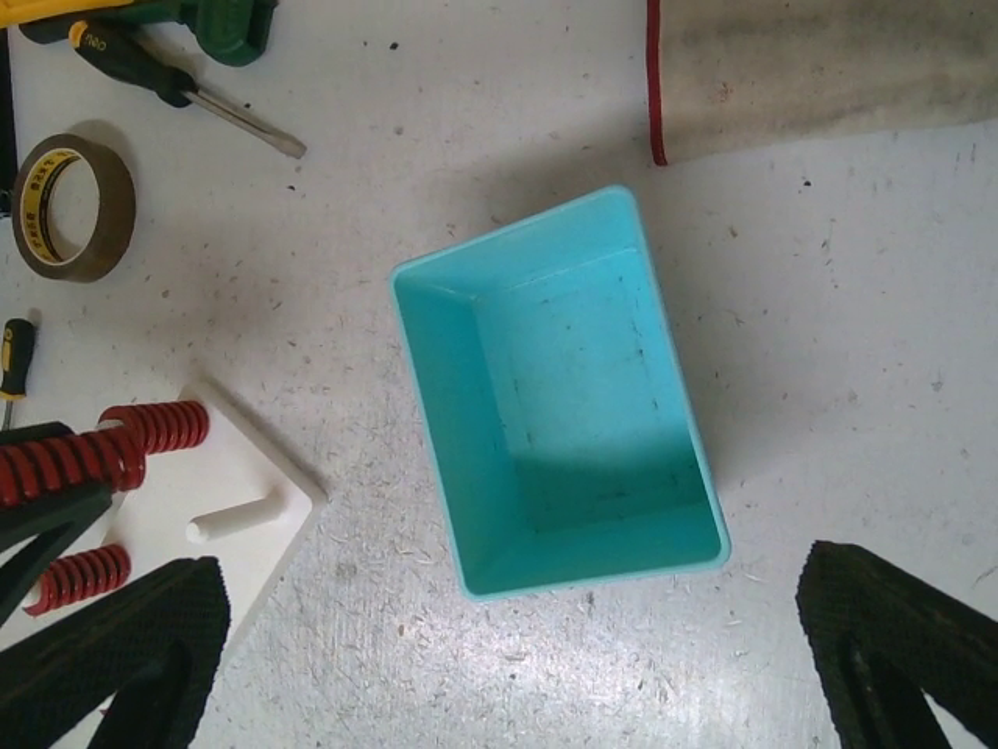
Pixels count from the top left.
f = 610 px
**Test: the teal bin at (573,472) width greater than 20 cm?**
No

**Give the depth of the large red spring at (74,578) relative to the camera.**
36.5 cm

